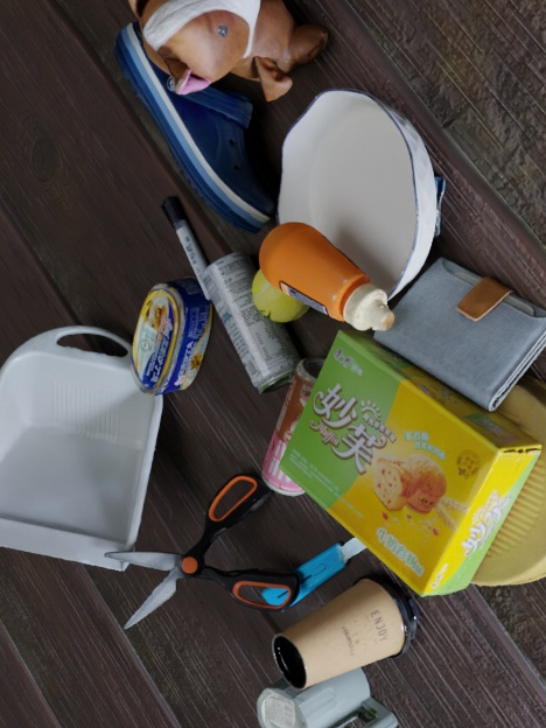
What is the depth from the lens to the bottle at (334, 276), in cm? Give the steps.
Edge pixels: (260, 245), (394, 317)
Actual span across the line of sight ~ 13.9 cm
Apparent span = sqrt((394 - 260)**2 + (317 - 245)**2) = 152 px
Focal length ~ 1070 px
Depth = focal length * actual span / apparent span = 1070 * 13.9 / 152 = 97.8 cm
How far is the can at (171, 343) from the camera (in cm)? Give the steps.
Edge pixels: (185, 278), (155, 396)
Actual span across the line of sight ~ 14.1 cm
Apparent span = sqrt((185 - 155)**2 + (396 - 278)**2) = 122 px
Depth = focal length * actual span / apparent span = 1070 * 14.1 / 122 = 123.7 cm
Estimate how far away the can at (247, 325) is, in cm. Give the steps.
Edge pixels: (221, 257), (283, 385)
Actual span across the line of sight ~ 15.1 cm
Apparent span = sqrt((283 - 221)**2 + (385 - 257)**2) = 142 px
Depth = focal length * actual span / apparent span = 1070 * 15.1 / 142 = 113.8 cm
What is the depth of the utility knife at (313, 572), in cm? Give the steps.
Edge pixels: (270, 603), (361, 542)
Actual span across the line of sight ~ 12.2 cm
Apparent span = sqrt((361 - 270)**2 + (603 - 542)**2) = 110 px
Depth = focal length * actual span / apparent span = 1070 * 12.2 / 110 = 118.7 cm
